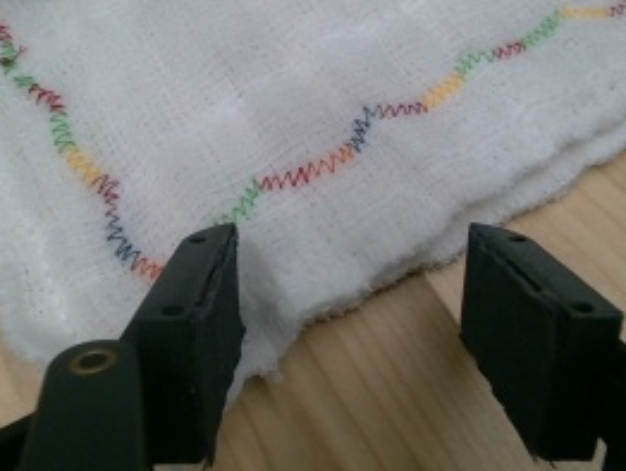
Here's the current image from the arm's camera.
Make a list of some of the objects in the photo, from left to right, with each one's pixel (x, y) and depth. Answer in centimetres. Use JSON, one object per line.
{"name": "black plastic object", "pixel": [187, 335], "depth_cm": 7.6}
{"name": "black plastic object", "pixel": [545, 343], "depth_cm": 7.9}

